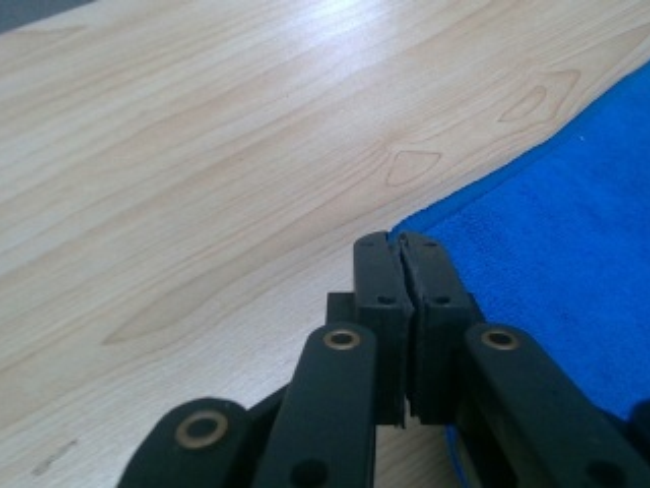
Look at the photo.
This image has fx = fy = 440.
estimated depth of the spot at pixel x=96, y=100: 21.6 cm
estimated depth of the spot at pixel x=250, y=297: 17.0 cm
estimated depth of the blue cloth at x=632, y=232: 17.9 cm
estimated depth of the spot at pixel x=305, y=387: 6.3 cm
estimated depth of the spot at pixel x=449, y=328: 8.0 cm
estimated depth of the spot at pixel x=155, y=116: 21.1 cm
